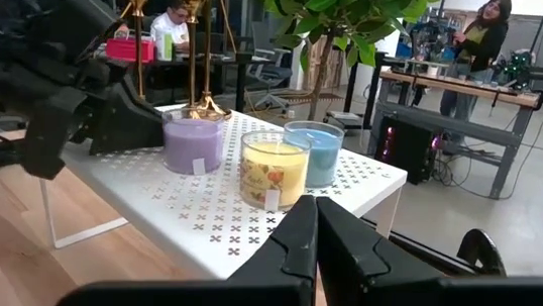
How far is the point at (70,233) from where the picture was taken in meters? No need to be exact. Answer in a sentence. Its depth is about 0.4m.
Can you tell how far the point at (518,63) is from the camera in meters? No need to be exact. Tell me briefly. About 2.6m.
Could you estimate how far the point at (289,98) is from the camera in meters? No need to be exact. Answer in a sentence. I'd estimate 4.7m.
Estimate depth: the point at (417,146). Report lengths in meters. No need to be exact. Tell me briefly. Looks like 2.7m.
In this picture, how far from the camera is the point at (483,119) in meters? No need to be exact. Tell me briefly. Roughly 3.1m.
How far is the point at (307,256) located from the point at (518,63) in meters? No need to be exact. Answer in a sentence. It's about 3.4m.
